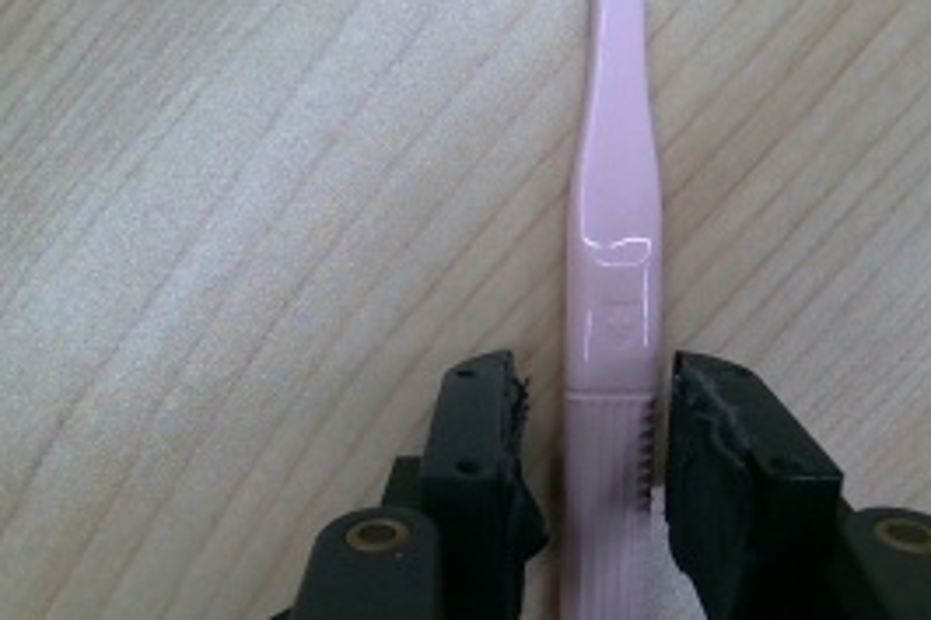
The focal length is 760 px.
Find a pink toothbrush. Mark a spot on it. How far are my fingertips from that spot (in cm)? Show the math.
Where the fingertips would meet: pixel (586, 420), depth ≈ 11.2 cm
Pink toothbrush: pixel (610, 320), depth ≈ 8.9 cm
Ahead = object depth - fingertip depth = 8.9 - 11.2 = -2.3 cm
Right of the fingertips ≈ 0.1 cm
Down from the fingertips ≈ -1.2 cm
Total distance = √(ahead² + right² + down²) = √((-2.3)² + 0.1² + (-1.2)²) = 2.6 cm
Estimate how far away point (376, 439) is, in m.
0.107
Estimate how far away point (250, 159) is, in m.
0.098
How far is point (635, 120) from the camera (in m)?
0.099
